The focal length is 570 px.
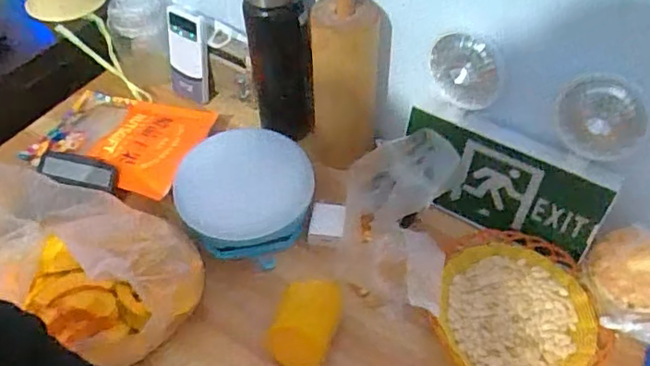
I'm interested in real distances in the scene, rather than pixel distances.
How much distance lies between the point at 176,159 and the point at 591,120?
542 mm

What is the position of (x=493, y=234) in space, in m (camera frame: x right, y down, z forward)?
(0.220, 0.067, 0.738)

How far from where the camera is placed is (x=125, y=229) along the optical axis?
619 millimetres

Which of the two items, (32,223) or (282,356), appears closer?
(32,223)

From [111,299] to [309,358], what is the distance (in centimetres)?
23.6

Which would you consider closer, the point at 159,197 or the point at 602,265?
the point at 602,265

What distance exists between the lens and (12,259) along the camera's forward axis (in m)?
0.60

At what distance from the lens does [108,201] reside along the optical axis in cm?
68.9

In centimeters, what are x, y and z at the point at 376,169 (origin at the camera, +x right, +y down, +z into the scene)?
(6.7, -1.7, 74.2)

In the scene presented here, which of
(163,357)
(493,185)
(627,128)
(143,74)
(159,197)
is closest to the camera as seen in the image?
(627,128)

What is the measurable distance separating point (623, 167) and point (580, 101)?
96 millimetres

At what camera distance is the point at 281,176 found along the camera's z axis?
2.522ft

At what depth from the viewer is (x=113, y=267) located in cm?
55.0

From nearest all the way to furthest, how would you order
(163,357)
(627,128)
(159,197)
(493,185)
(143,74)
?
(627,128) < (163,357) < (493,185) < (159,197) < (143,74)

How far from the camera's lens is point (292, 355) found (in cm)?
66.2

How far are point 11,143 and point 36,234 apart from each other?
0.36 meters

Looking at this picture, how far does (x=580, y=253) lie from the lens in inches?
27.46

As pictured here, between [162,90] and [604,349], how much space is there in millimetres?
767

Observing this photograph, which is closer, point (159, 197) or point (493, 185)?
point (493, 185)

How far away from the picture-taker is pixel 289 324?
684 mm

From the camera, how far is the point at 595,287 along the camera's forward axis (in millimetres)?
611

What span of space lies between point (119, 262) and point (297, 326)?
229mm

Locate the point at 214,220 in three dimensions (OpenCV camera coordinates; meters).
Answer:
(-0.142, 0.048, 0.740)
